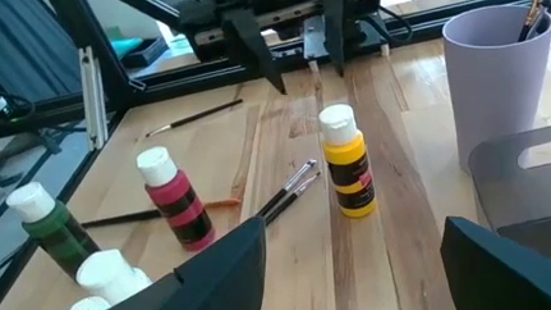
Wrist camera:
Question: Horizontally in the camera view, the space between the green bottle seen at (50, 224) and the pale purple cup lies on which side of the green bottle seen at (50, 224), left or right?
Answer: right

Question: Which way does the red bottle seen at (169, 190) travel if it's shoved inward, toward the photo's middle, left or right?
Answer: right

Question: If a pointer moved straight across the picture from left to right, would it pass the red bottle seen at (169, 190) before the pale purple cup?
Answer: yes

